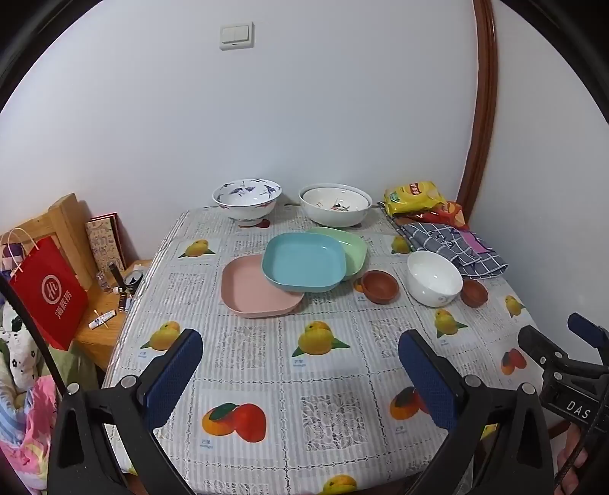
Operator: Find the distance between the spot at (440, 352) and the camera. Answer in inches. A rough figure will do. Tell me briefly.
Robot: From where the picture was taken, the spot at (440, 352) is about 12in away.
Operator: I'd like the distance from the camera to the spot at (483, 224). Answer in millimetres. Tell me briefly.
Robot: The depth of the spot at (483, 224) is 645mm.
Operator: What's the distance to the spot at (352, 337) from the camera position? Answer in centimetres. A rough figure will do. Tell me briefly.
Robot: Looking through the camera, the spot at (352, 337) is about 34cm away.
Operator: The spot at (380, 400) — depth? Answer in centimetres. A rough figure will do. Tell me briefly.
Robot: The spot at (380, 400) has a depth from the camera of 26cm.
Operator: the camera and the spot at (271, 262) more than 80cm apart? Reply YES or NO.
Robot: NO
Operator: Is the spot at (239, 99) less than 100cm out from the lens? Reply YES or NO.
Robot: YES
